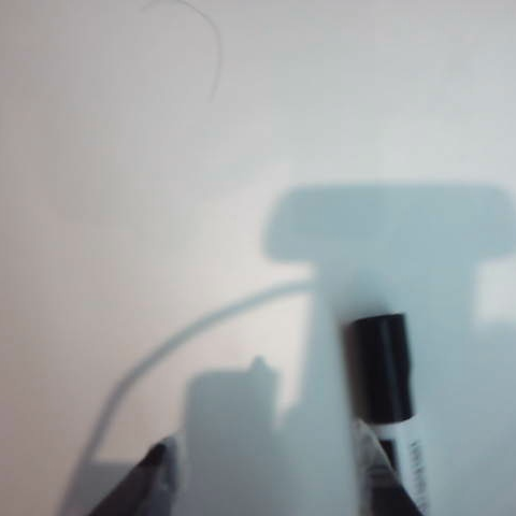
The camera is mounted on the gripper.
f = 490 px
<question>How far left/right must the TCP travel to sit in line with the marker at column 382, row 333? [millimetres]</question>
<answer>29 millimetres to the right, approximately.</answer>
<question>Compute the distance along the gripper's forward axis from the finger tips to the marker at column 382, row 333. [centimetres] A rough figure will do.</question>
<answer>About 5 centimetres, forward only.</answer>
